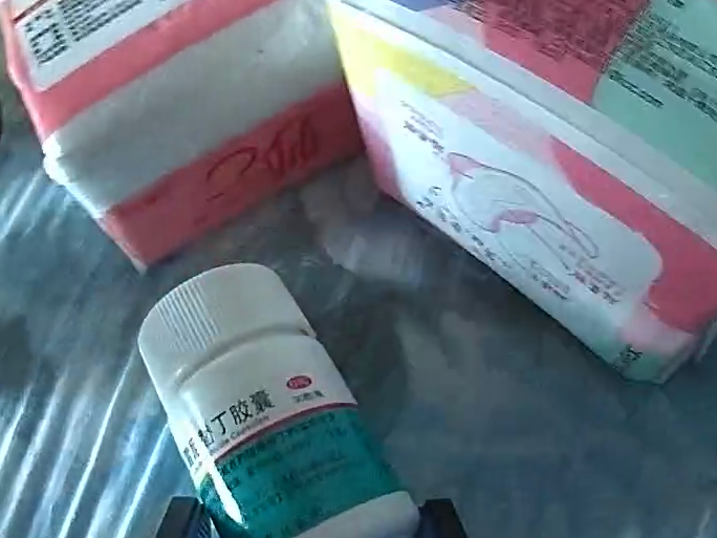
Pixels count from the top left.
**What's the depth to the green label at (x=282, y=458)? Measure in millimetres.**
103

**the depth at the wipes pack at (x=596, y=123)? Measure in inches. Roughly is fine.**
3

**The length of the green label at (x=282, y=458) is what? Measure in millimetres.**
30

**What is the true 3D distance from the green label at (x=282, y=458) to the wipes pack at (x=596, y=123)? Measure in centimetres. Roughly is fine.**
7

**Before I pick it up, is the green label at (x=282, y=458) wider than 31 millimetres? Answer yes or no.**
No

